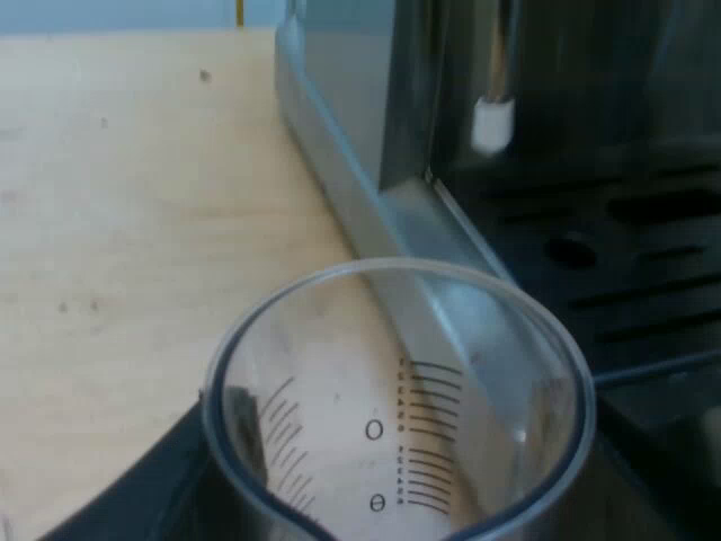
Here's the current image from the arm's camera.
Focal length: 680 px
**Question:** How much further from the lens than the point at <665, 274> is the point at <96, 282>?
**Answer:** The point at <96, 282> is farther from the camera than the point at <665, 274> by 0.060 m.

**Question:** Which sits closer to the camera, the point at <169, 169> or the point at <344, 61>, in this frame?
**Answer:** Of the point at <344, 61> and the point at <169, 169>, the one nearer the lens is the point at <344, 61>.

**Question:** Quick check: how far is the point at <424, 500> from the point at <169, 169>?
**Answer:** The actual distance between the point at <424, 500> and the point at <169, 169> is close to 0.269 m.

